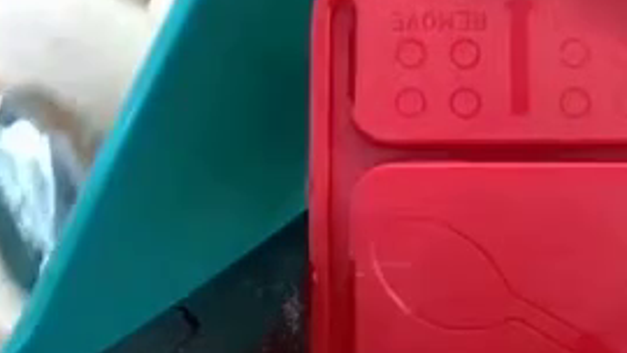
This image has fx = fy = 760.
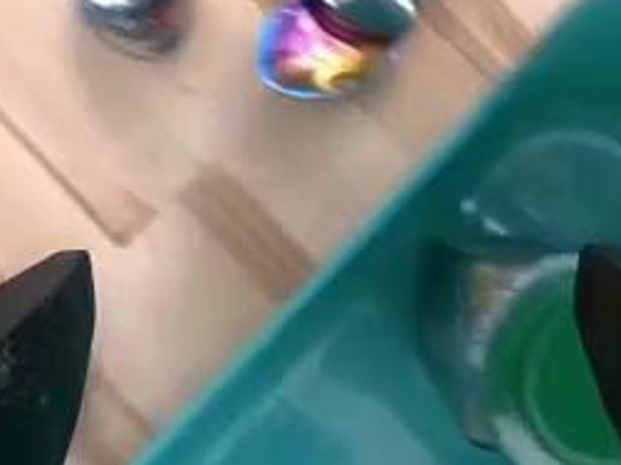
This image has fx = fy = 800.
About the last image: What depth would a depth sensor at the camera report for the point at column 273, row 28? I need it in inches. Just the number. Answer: 9.5
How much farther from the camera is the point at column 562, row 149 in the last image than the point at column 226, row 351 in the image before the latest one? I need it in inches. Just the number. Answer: 7.4
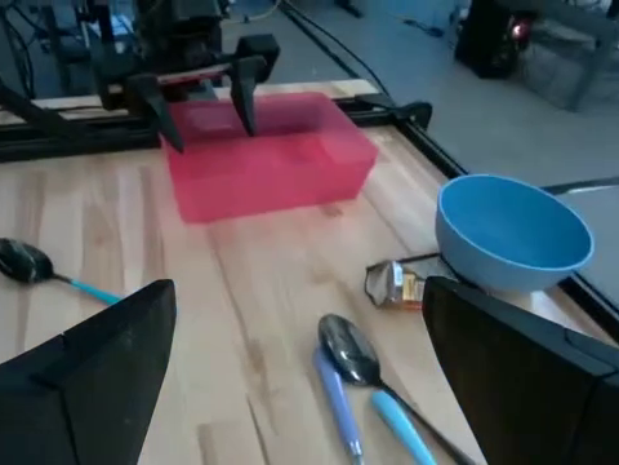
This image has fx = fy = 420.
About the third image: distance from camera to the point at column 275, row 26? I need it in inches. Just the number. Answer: 149.8
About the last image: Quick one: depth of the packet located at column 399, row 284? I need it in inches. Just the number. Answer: 16.3
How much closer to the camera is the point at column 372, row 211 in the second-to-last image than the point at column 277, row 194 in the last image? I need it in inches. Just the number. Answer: 9.2
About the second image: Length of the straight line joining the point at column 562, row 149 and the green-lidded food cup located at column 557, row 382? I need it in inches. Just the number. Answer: 4.8
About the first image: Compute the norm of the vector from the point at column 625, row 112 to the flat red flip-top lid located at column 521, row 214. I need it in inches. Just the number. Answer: 0.6
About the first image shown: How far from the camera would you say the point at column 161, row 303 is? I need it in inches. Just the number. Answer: 5.5
